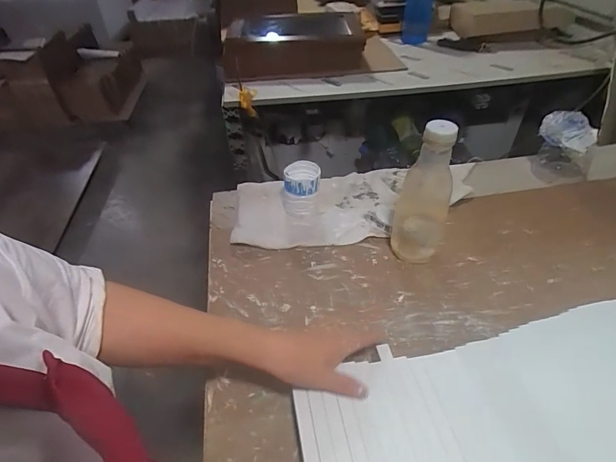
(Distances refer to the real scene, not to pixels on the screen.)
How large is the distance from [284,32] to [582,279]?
4.332 feet

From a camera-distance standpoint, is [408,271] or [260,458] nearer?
[260,458]

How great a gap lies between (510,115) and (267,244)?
4.889 feet

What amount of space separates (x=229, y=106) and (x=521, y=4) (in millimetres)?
1442

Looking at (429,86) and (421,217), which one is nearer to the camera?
(421,217)

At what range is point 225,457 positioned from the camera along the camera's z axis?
408 millimetres

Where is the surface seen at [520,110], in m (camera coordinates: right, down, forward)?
(0.923, -0.521, 1.633)

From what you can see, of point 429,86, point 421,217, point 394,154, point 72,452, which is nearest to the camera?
point 72,452

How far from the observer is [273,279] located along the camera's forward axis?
60.2 cm

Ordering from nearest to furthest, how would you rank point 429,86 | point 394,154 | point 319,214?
point 319,214, point 429,86, point 394,154

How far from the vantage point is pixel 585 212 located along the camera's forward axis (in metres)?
0.69

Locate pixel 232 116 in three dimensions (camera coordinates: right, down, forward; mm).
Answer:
(-264, -400, 1317)

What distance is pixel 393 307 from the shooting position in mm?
557

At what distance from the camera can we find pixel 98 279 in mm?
361

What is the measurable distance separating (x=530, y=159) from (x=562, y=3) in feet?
3.16

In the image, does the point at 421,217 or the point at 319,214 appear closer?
the point at 421,217

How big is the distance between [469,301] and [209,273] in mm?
406

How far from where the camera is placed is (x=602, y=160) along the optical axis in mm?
857

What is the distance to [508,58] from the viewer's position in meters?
1.46

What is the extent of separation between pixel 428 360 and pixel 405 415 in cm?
7.0

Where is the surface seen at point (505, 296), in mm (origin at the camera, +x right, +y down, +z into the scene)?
(294, 98, 562)

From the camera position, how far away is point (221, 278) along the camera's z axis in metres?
0.60

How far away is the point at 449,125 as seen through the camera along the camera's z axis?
0.48m
